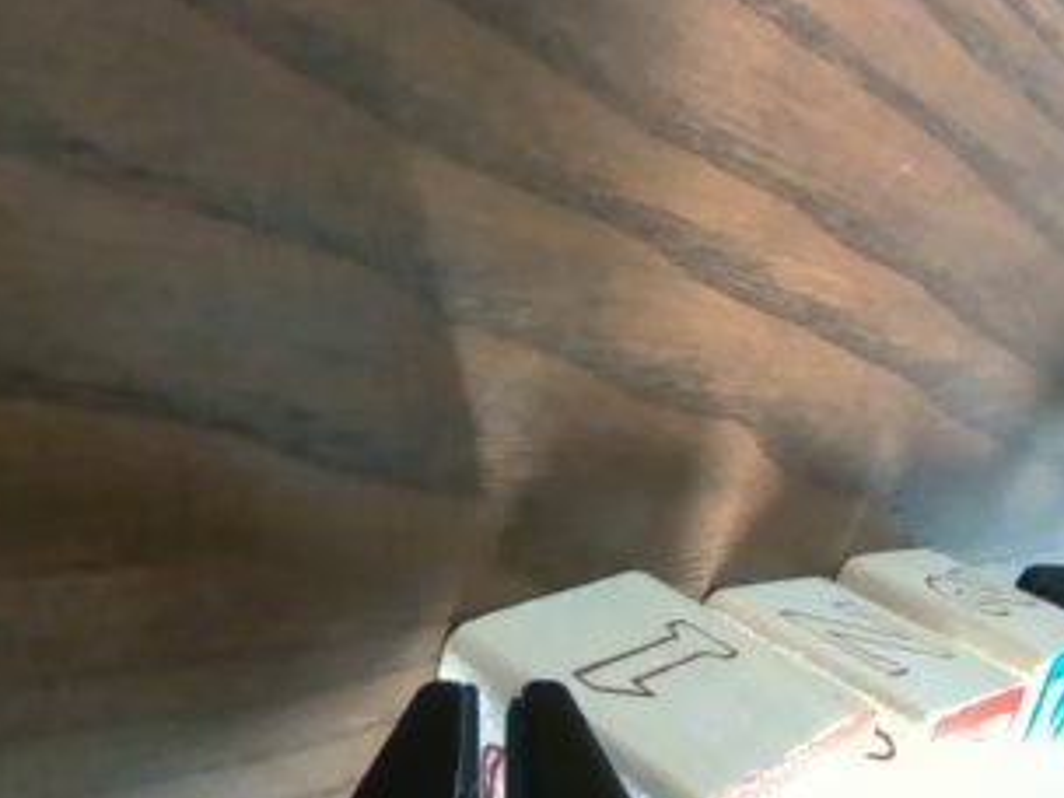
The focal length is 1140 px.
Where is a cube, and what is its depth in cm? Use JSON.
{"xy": [939, 687], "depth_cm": 12.9}
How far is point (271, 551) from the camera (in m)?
0.091
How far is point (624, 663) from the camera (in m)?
0.107
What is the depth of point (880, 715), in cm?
12.3
